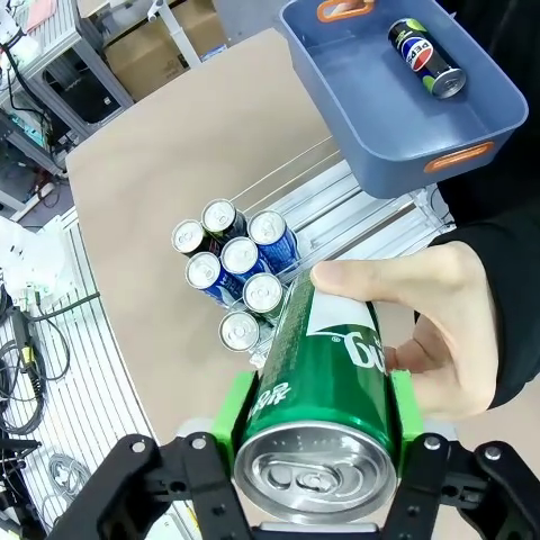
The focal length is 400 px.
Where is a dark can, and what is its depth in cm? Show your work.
Position in the image: (223, 219)
Opposite edges: (211, 235), (237, 209)
Span in pixels = √((237 - 211)² + (235 - 209)²) = 37 px
Actual span ≈ 5.1 cm
Depth = focal length · actual span / span in pixels = 400 · 5.1 / 37 = 55.1 cm
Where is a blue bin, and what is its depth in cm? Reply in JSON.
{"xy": [406, 140], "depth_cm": 44.1}
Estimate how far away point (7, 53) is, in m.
1.111
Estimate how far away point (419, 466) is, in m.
0.092
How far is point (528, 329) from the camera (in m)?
0.211
